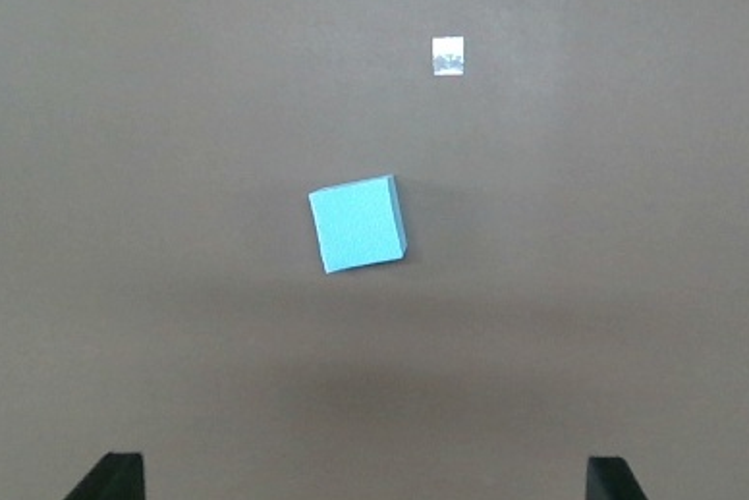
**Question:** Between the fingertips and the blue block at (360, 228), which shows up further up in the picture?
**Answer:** the blue block at (360, 228)

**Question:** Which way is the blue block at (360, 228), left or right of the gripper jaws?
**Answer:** left

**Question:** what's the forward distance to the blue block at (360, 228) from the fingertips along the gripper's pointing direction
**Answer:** about 0.384 m

